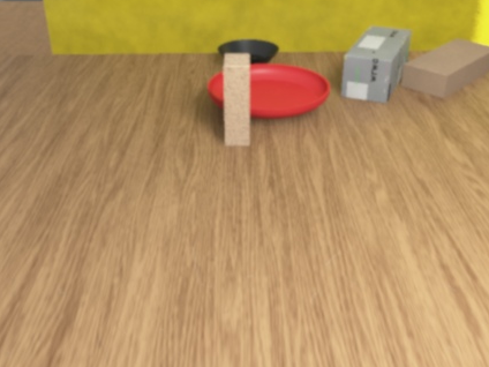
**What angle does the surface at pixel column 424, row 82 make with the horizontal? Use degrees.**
90 degrees.

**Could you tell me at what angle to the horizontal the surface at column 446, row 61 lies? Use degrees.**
0 degrees.

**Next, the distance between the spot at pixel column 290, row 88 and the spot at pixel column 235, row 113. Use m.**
0.161 m.

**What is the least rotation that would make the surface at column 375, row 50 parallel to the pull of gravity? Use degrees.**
90 degrees.

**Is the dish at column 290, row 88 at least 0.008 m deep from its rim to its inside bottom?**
Yes.

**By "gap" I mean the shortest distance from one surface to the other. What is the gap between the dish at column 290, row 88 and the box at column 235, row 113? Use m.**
0.009 m.

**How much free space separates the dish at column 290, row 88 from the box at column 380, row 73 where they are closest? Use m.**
0.018 m.

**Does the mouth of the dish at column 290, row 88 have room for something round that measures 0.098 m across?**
Yes.

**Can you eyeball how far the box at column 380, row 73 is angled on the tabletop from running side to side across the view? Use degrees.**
66 degrees.

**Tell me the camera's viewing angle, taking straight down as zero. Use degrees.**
58 degrees.

